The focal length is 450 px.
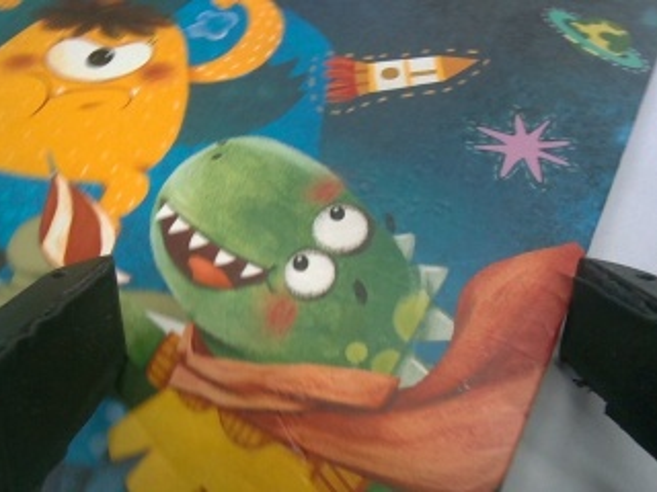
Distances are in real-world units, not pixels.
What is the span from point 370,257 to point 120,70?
0.10m

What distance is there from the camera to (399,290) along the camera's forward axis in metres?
0.09

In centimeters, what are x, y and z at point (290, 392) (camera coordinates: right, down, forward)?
(-0.7, 2.7, 8.0)

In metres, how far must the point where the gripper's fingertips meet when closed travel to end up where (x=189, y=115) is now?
0.06

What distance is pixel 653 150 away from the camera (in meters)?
0.12

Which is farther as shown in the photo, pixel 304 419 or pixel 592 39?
pixel 592 39

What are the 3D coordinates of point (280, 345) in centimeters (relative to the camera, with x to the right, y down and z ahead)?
(-0.9, 1.9, 8.4)

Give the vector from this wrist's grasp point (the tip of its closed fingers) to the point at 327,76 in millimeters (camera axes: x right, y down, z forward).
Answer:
(-2, -54, 11)

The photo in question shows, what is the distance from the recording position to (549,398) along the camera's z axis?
0.09 metres

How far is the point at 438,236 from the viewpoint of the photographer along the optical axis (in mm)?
95

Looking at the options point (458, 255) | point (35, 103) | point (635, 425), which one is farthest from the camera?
point (35, 103)

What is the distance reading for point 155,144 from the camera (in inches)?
4.27

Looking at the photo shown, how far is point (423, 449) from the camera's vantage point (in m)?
0.08

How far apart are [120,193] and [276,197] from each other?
1.43 inches

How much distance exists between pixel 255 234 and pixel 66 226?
0.04 m

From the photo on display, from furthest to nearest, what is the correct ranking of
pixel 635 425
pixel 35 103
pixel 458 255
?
pixel 35 103 → pixel 458 255 → pixel 635 425

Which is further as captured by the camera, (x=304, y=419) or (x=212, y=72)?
(x=212, y=72)

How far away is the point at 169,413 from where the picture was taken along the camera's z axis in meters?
0.08

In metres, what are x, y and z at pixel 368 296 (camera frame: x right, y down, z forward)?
(0.008, 0.010, 0.089)

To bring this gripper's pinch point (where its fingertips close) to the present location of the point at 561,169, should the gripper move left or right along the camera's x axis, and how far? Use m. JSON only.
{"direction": "right", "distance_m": 0.051}

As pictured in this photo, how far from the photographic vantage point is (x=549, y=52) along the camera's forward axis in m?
0.13

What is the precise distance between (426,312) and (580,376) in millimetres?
29

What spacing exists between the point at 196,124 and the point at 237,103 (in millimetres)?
13

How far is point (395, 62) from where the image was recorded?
12.8 cm

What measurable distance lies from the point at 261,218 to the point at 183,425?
0.144 feet

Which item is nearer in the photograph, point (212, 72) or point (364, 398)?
point (364, 398)

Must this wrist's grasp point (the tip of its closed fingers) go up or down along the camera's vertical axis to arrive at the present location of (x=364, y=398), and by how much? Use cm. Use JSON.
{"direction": "down", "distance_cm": 2.1}
